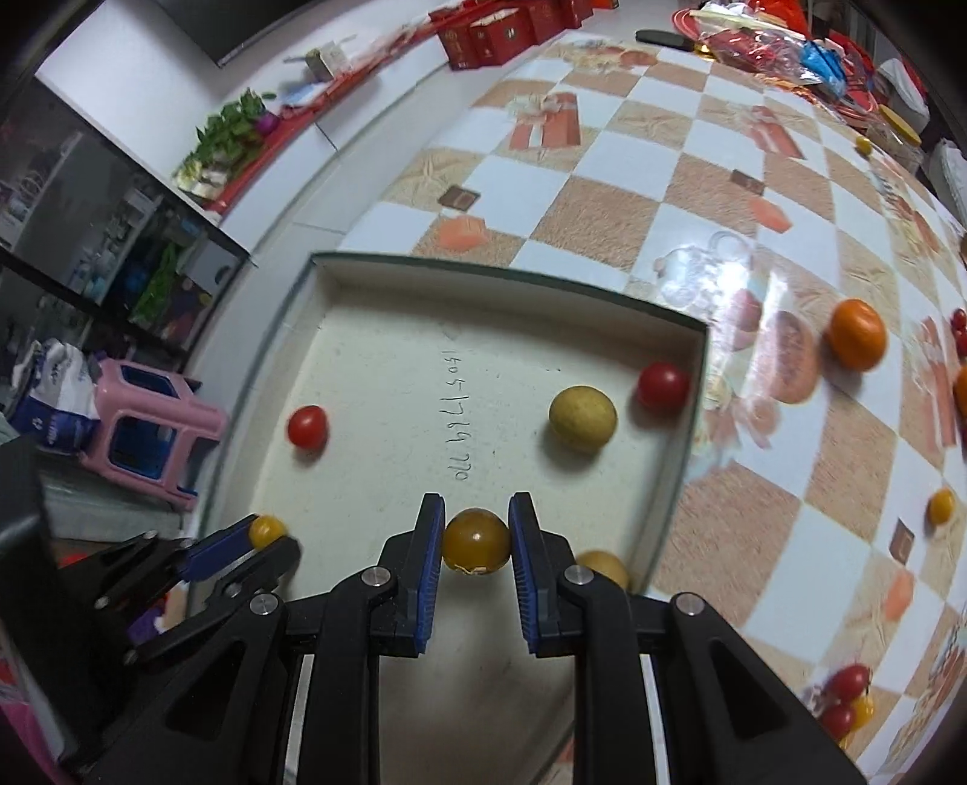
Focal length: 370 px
Operator: Could you tell me the width of the tan round fruit near (582, 415)?
[A] 2.7 cm
[B] 4.3 cm
Robot: A
Operator: If I'm looking through this camera, how far away is the tan round fruit near (582, 415)?
[A] 28.4 cm
[B] 6.5 cm
[C] 13.5 cm
Robot: C
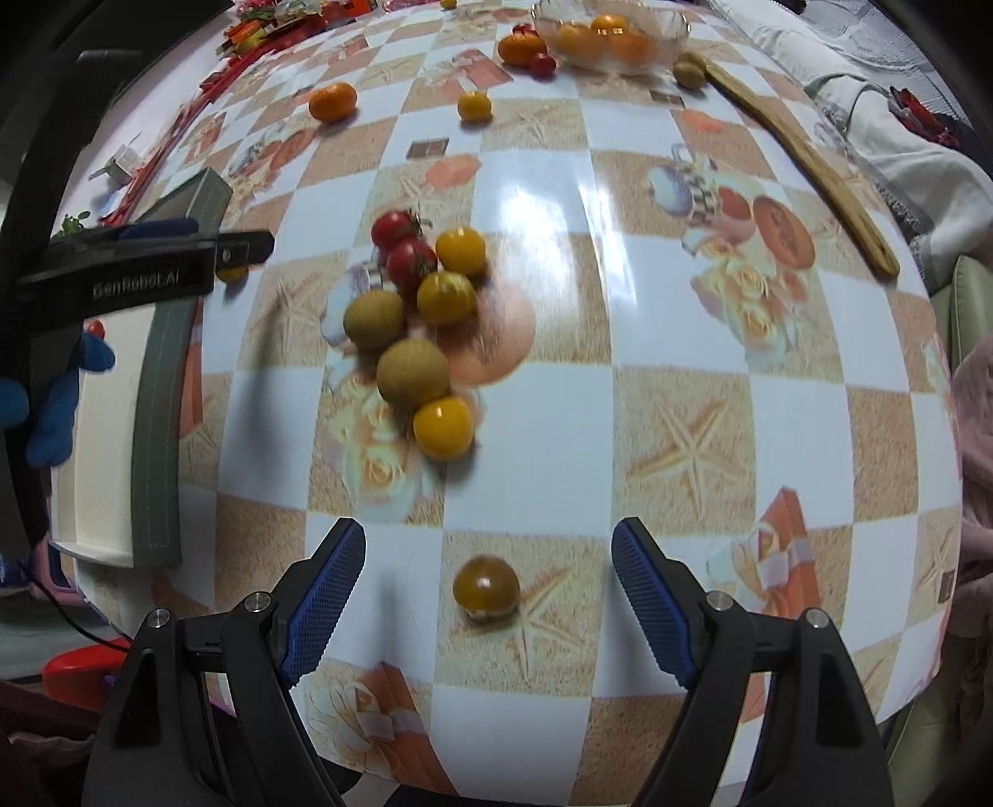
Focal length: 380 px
Operator: If I'm looking through this camera, how far away is the tan round fruit near (411, 371)?
[A] 13.4 cm
[B] 22.3 cm
Robot: A
